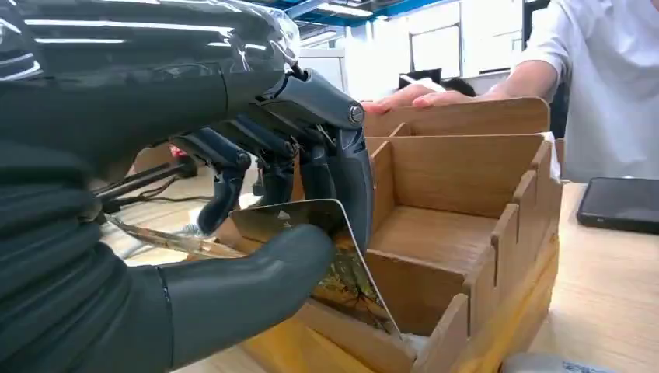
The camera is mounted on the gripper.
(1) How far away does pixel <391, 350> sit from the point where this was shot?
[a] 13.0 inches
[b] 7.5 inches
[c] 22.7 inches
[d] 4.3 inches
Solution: [d]
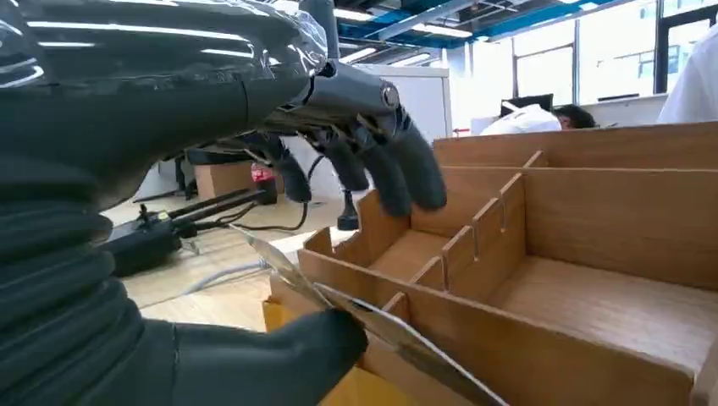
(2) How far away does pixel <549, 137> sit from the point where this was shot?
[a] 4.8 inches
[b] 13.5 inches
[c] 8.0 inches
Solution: [c]
